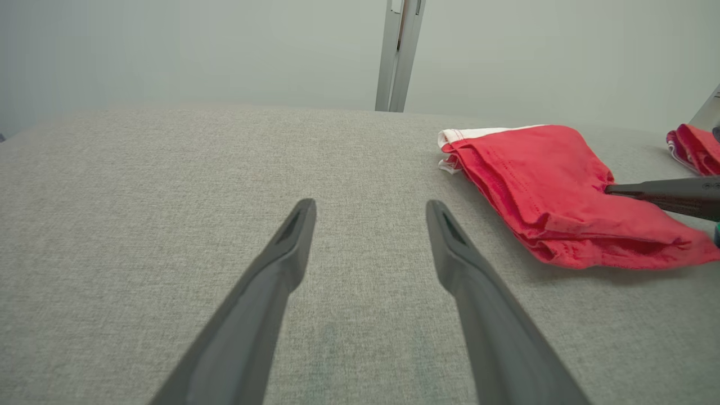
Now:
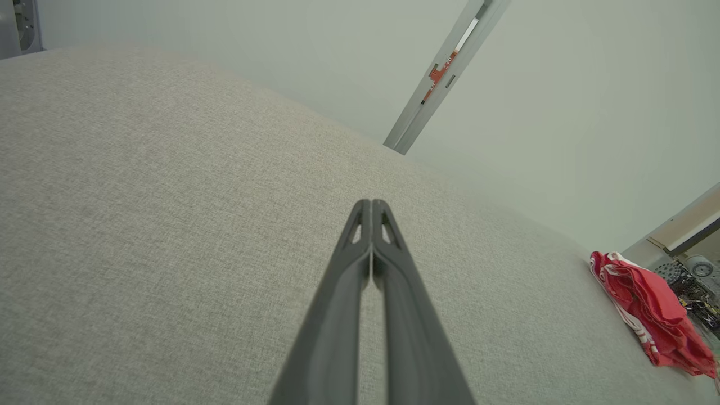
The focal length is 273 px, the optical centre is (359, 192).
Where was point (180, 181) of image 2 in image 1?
[86, 266]
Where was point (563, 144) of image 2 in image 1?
[582, 21]
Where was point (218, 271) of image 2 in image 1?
[143, 384]
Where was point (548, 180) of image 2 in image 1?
[578, 71]
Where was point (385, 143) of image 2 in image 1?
[375, 107]
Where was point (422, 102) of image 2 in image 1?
[397, 44]
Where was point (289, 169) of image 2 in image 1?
[236, 189]
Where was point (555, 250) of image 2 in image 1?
[623, 150]
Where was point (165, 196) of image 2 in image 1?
[66, 296]
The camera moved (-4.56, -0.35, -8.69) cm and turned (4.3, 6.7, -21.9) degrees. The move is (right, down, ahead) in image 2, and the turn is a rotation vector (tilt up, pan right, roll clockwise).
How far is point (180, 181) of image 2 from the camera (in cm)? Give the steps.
In image 1: (86, 266)
Lens distortion: too large to triangulate
Depth by eye ≈ 22.8 cm
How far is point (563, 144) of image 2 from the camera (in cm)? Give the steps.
In image 1: (582, 21)
Lens distortion: too large to triangulate
Depth by eye ≈ 78.2 cm
